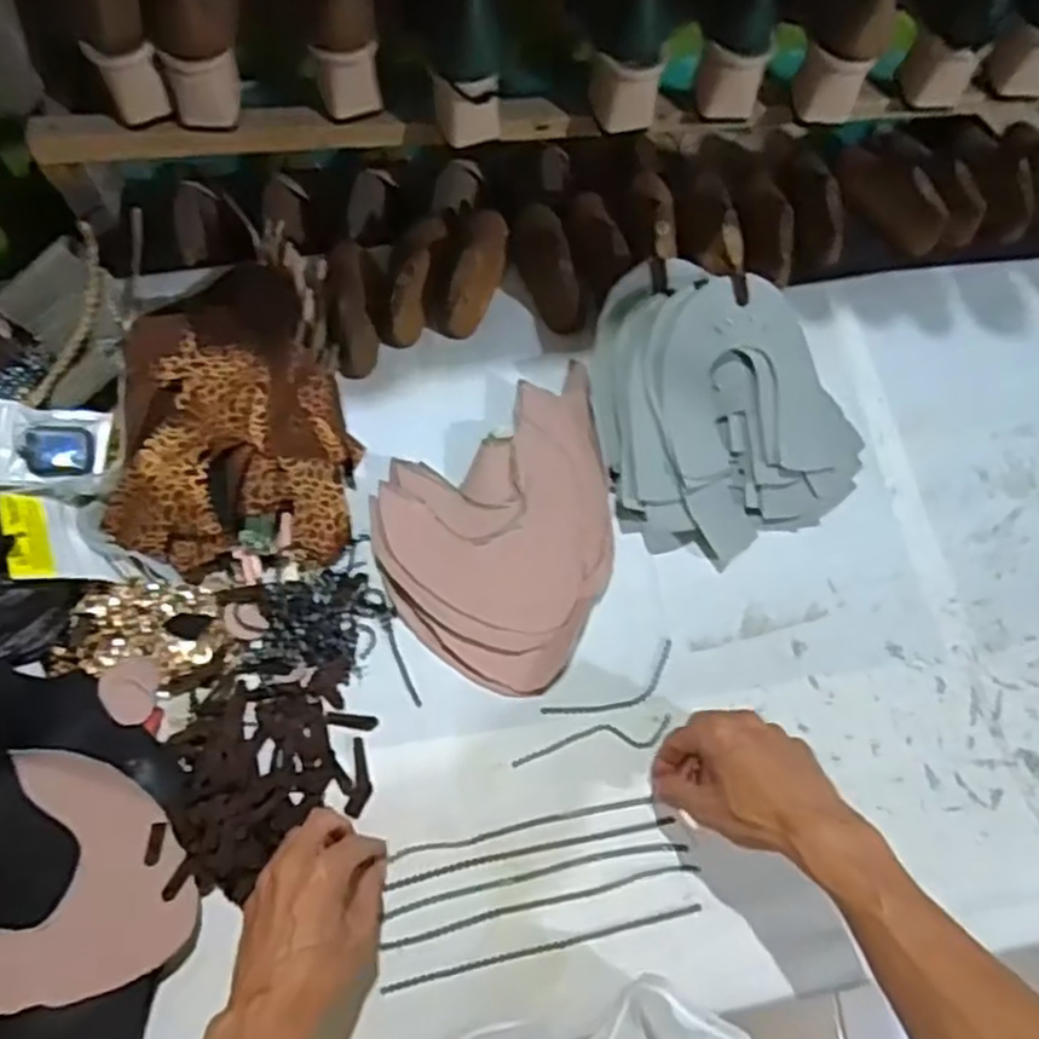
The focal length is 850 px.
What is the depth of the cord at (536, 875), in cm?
62.1
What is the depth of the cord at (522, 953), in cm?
60.3
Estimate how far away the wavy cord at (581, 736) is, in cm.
65.8
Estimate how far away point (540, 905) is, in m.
0.614
